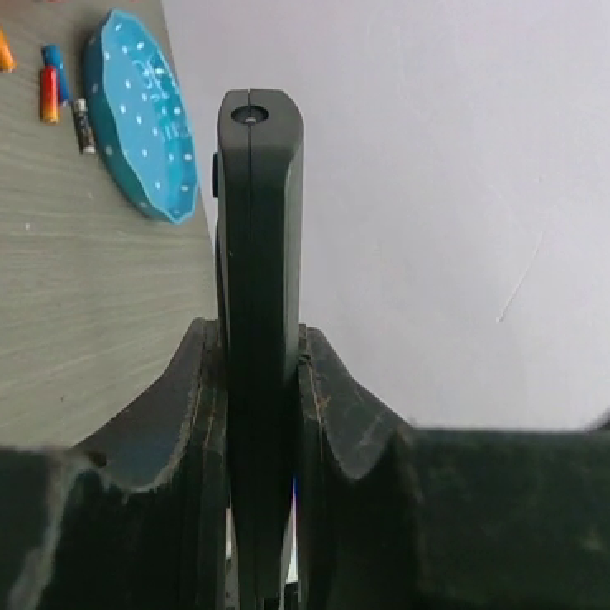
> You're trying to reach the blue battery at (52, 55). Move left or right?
Left
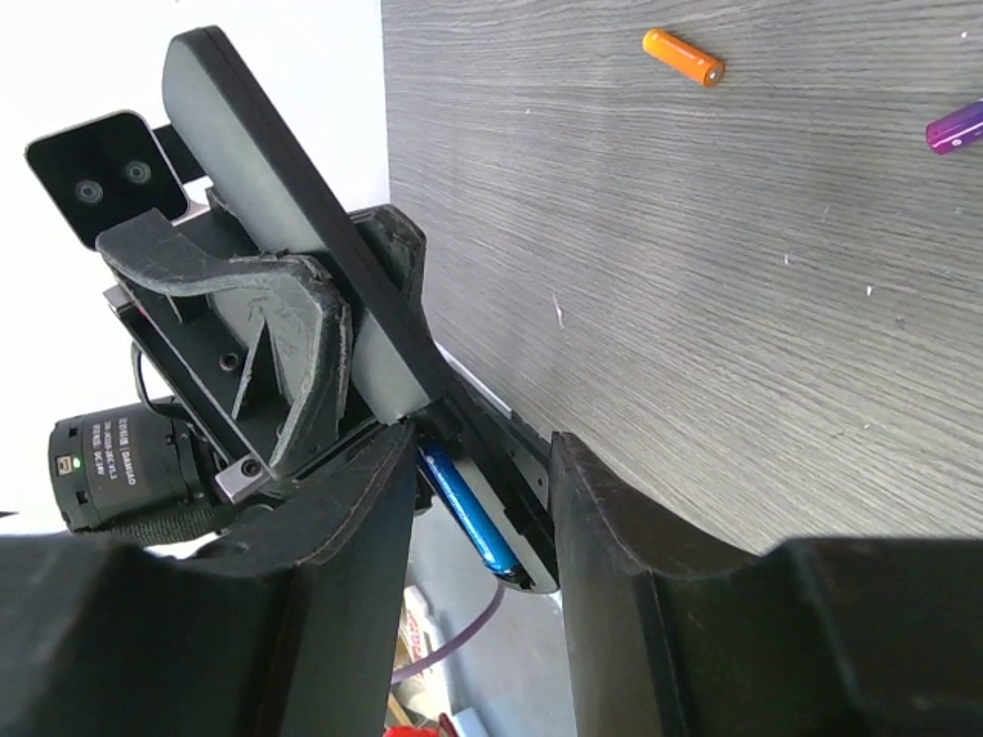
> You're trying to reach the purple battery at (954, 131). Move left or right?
Right
